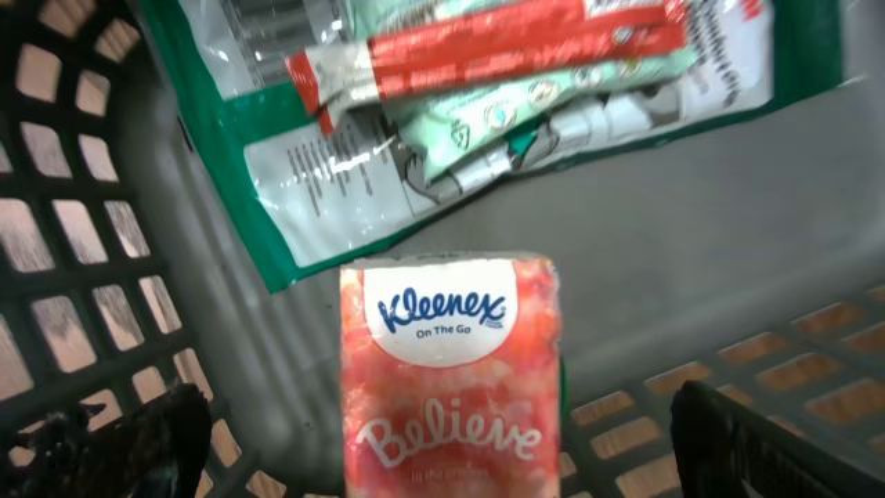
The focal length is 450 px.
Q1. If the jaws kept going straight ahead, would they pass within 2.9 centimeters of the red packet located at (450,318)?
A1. Yep

